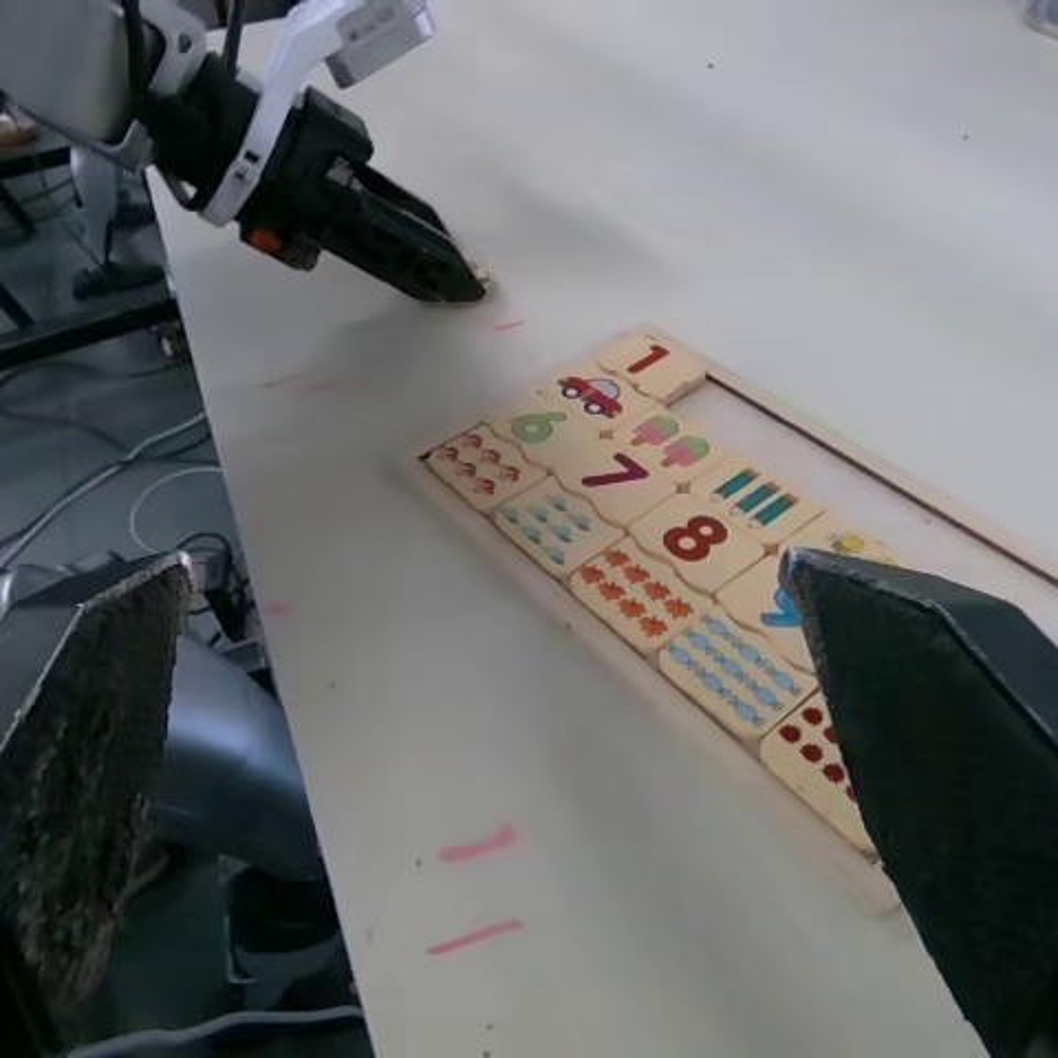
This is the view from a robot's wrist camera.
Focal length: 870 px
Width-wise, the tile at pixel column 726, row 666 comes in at 0.035 metres.
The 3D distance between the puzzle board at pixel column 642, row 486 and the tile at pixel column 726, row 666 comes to 0.074 metres.
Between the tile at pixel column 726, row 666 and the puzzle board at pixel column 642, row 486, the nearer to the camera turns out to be the tile.
